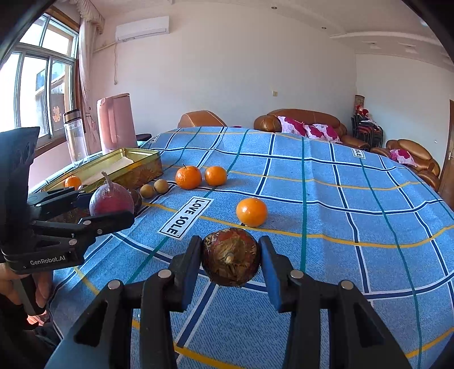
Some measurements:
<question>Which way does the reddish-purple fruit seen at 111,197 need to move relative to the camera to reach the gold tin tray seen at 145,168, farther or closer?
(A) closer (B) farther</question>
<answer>(B) farther</answer>
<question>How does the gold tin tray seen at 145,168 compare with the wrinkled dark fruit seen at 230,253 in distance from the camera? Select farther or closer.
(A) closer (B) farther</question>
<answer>(B) farther</answer>
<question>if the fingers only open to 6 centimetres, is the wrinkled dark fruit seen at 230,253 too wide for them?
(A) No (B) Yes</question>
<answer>(A) No</answer>
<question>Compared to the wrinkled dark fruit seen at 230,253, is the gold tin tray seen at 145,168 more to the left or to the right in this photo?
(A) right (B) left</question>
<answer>(B) left</answer>
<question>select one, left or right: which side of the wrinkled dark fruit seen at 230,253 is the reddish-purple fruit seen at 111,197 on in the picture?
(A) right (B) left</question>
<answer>(B) left</answer>
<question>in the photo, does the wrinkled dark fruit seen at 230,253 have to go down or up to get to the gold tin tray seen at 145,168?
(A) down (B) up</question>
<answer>(B) up</answer>
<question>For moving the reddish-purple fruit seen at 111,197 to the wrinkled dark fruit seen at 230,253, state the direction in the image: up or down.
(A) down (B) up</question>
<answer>(A) down</answer>
